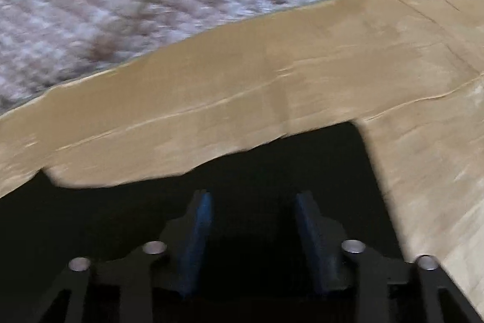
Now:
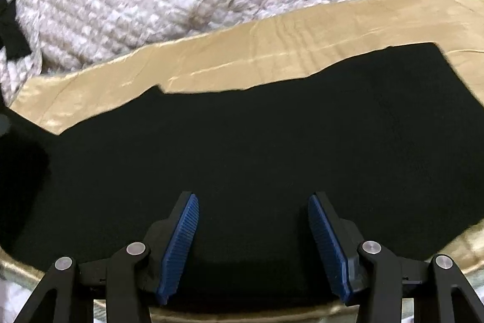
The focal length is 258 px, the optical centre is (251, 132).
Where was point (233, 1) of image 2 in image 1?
[139, 24]
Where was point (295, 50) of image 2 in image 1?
[182, 110]
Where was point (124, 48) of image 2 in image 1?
[39, 86]
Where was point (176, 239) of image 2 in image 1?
on the gripper
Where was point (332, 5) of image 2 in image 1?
[248, 23]
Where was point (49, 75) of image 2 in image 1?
out of view
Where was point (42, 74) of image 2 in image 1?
out of view
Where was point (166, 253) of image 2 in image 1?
on the gripper
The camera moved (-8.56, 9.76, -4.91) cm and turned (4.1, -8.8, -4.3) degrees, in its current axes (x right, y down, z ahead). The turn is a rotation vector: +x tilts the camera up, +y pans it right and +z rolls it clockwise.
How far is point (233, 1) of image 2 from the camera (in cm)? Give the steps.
In image 1: (139, 24)
Lens distortion: too large to triangulate
Depth ≈ 48.1 cm
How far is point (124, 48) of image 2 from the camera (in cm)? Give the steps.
In image 1: (39, 86)
Lens distortion: too large to triangulate
Depth ≈ 52.6 cm
